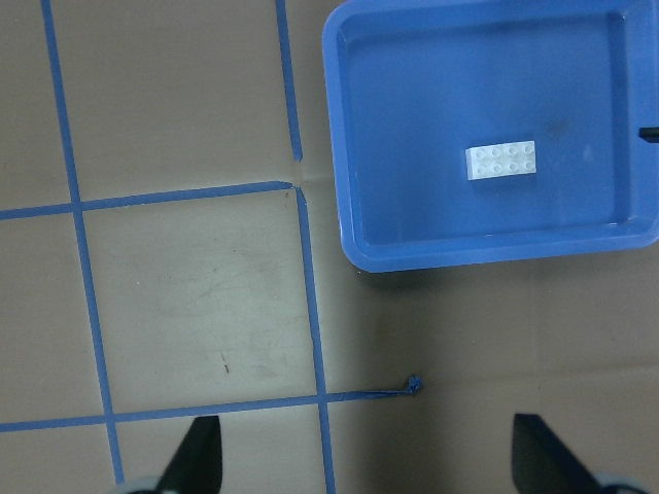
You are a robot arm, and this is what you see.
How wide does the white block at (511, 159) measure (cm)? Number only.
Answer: 3.2
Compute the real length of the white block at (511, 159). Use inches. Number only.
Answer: 2.7
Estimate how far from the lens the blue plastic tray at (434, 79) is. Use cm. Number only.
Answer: 49.5
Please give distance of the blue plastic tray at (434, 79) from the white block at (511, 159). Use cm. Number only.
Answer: 11.4
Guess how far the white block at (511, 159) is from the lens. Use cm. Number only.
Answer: 48.5
